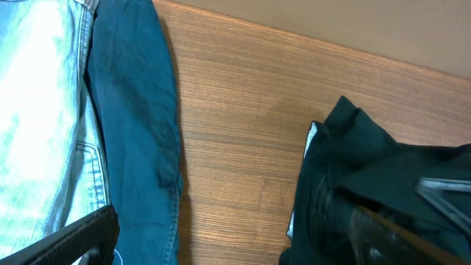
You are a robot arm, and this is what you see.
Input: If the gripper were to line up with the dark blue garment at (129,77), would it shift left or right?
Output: Hmm, left.
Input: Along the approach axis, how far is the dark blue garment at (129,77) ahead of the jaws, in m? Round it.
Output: Estimated 0.26 m.
